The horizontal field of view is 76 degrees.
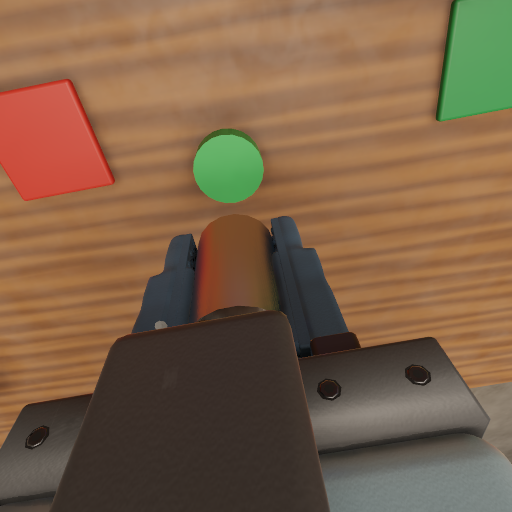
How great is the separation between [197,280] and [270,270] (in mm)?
27

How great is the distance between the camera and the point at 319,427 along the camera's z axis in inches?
2.36

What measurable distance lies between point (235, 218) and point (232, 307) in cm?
5.6

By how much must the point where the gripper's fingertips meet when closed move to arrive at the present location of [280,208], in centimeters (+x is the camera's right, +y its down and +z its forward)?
(3.2, -4.1, 14.7)

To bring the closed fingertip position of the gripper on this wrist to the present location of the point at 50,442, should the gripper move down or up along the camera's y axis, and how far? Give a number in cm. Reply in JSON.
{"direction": "down", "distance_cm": 4.1}

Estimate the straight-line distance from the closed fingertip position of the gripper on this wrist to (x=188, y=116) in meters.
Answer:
0.150

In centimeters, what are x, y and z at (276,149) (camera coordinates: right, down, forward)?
(1.7, -8.9, 27.4)

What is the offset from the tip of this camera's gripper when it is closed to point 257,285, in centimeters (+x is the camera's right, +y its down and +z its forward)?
(1.0, 1.3, -5.1)

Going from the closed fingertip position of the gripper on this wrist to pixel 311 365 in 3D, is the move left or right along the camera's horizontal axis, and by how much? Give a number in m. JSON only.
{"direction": "right", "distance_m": 0.021}

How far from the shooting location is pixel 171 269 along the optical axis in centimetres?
12.7

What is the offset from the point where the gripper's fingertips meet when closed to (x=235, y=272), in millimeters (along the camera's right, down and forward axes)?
(2, 8, -47)

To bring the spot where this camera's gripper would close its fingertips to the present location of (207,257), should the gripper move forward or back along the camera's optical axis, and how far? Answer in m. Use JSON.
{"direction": "back", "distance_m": 0.032}

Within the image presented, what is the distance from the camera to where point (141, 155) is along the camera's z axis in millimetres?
269

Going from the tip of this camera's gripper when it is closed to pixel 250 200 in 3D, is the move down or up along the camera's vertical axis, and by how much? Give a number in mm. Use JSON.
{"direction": "up", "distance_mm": 48}

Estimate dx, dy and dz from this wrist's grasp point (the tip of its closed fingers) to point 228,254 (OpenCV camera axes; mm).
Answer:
(-1, 2, -37)

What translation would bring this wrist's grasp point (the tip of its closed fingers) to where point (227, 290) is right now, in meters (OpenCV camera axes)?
(0.000, 0.014, -0.054)

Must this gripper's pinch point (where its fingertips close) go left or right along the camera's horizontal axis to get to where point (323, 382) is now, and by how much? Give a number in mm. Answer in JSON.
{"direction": "right", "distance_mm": 23}

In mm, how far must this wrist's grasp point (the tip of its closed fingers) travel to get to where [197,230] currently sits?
163

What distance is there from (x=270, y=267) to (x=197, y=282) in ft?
0.090

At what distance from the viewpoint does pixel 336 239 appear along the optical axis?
329mm
